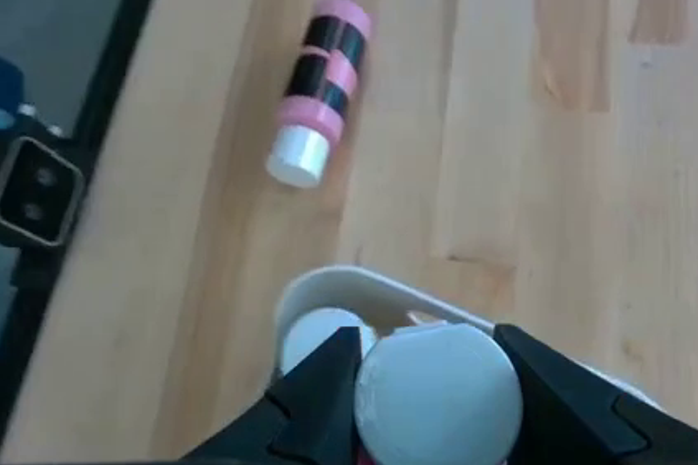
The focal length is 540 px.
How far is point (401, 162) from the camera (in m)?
0.28
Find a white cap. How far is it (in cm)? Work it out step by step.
Position in the image: (296, 162)
Edge pixels: (288, 184), (309, 129)
Apparent span = sqrt((309 - 288)^2 + (184 - 129)^2) = 59 px
Physical span ≈ 3.0 cm
Depth = focal length * physical span / apparent span = 540 * 3.0 / 59 = 27.5 cm
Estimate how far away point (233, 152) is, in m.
0.29
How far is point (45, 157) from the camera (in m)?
0.26
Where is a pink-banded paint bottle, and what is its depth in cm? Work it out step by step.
Position in the image: (320, 86)
Edge pixels: (289, 83), (348, 101)
Apparent span = sqrt((348 - 289)^2 + (101 - 83)^2) = 62 px
Physical span ≈ 3.0 cm
Depth = focal length * physical span / apparent span = 540 * 3.0 / 62 = 26.1 cm
